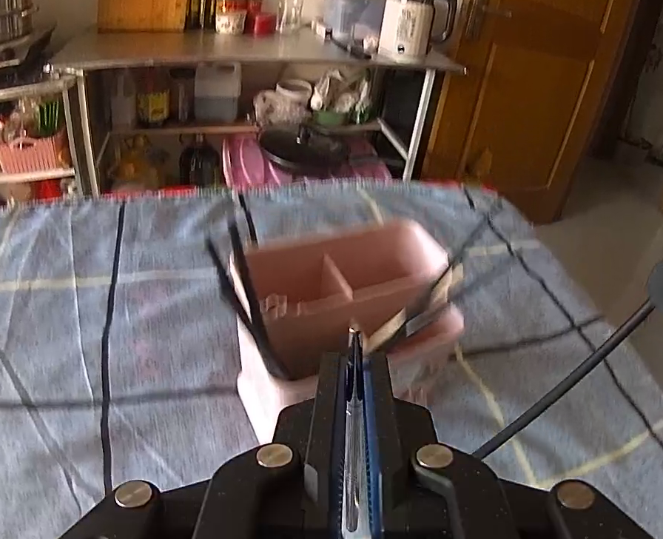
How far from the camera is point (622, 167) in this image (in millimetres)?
2832

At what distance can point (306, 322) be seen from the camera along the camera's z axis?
0.979 feet

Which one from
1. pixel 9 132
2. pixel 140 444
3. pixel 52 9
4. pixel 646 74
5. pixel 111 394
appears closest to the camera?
pixel 140 444

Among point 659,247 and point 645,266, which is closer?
point 645,266

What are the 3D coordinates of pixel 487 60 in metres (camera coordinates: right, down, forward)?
(0.526, -0.712, 1.371)

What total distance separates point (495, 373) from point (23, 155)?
128.7 centimetres

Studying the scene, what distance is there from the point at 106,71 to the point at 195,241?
110.7 cm

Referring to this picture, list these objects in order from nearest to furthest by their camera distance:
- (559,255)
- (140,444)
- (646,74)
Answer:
1. (140,444)
2. (559,255)
3. (646,74)

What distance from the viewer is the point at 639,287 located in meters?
1.765

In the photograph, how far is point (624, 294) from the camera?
1.711 metres

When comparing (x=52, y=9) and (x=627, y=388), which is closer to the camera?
(x=627, y=388)

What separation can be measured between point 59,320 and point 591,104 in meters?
1.959

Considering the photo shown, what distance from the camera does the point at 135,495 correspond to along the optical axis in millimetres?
70

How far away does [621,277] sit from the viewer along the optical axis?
5.949 ft

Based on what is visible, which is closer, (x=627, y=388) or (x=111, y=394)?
(x=111, y=394)

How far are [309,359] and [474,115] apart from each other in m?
1.449

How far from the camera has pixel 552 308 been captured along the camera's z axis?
0.500m

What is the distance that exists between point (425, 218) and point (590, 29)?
4.646 ft

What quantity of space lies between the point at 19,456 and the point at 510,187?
1894mm

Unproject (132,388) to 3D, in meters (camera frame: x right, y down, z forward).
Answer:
(-0.173, 0.104, 0.361)

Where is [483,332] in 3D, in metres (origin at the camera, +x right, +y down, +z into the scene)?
(0.160, 0.068, 0.461)

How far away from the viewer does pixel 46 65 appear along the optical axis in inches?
36.48

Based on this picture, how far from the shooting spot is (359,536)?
0.959 ft
